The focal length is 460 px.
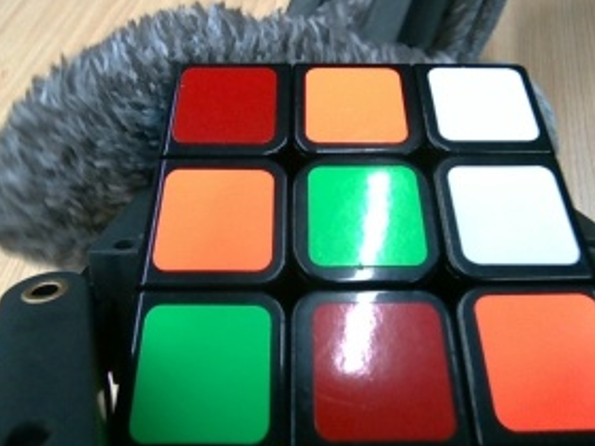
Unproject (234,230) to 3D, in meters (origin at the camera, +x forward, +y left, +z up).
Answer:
(0.073, 0.010, -0.001)

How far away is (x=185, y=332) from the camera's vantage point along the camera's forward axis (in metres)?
0.067

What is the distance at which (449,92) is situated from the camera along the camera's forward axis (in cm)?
8.7

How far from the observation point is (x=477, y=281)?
0.069 meters

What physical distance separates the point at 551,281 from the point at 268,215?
0.044 metres

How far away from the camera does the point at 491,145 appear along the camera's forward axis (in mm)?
82

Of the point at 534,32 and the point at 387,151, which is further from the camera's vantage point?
the point at 534,32

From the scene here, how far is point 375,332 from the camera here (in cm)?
6.6

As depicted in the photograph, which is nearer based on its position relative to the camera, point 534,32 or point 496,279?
point 496,279

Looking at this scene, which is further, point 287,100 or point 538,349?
point 287,100

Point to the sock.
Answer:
(69,170)

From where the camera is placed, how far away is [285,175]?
79 mm

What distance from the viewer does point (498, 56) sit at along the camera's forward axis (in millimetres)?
241

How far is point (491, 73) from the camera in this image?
0.090 m

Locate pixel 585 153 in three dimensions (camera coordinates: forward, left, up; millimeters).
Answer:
(201, -128, 31)

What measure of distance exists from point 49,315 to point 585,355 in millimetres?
75

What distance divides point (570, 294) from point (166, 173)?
0.216 feet
